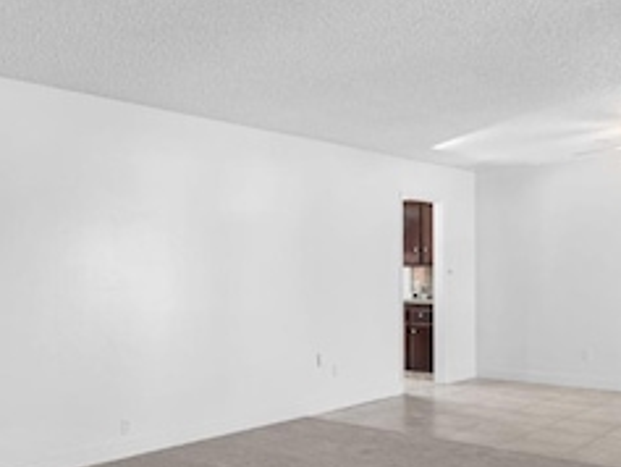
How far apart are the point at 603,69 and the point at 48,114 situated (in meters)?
3.73

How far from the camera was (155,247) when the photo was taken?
570 centimetres

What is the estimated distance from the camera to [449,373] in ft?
29.6

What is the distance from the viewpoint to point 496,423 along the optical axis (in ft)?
21.7

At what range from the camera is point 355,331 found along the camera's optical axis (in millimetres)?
7658

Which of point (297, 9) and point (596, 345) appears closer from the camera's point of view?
point (297, 9)

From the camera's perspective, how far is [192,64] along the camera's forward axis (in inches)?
179

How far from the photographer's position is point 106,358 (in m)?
5.28

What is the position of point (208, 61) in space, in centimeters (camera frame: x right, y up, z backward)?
(-65, 106, -450)

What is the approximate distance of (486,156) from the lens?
8.37m

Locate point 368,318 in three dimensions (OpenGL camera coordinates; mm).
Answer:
(603, -938, -7838)

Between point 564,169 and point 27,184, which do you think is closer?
point 27,184

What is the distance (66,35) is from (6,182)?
4.29 ft

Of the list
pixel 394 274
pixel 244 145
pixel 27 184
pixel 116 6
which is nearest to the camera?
pixel 116 6

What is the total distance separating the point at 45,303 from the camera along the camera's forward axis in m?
4.93

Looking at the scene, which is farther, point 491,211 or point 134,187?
point 491,211

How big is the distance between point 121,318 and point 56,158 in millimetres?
1285

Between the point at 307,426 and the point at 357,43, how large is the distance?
3.66 meters

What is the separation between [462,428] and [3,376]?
3.87m

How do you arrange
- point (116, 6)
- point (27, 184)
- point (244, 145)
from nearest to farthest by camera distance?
point (116, 6) < point (27, 184) < point (244, 145)

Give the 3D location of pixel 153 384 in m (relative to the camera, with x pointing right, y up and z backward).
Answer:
(-1.26, -1.20, -5.61)

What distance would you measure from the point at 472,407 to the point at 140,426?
11.6 feet

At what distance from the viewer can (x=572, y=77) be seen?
4976 millimetres
